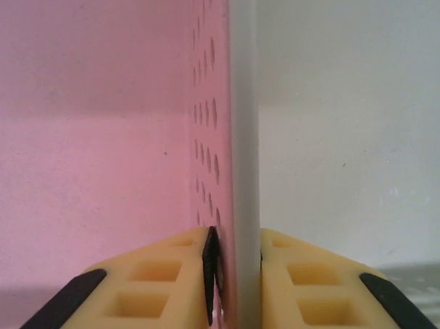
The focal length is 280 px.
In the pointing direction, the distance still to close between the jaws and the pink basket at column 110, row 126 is 4.9 cm.
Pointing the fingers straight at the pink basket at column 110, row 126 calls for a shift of 5.7 cm to the left and 2.1 cm up.
